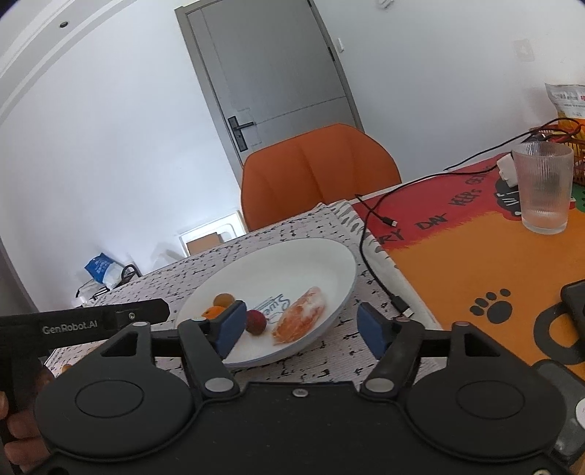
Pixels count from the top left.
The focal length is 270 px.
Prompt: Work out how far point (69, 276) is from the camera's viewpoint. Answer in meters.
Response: 1.76

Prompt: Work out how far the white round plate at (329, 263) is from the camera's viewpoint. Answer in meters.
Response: 0.30

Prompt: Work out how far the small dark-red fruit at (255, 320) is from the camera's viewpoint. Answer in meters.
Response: 0.25

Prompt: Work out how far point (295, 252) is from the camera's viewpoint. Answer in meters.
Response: 0.34

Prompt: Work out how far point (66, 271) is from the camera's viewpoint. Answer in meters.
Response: 1.74

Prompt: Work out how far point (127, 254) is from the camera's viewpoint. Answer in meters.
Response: 1.77

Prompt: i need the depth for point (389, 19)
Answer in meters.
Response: 0.75

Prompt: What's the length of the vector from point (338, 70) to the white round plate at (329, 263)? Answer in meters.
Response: 1.64

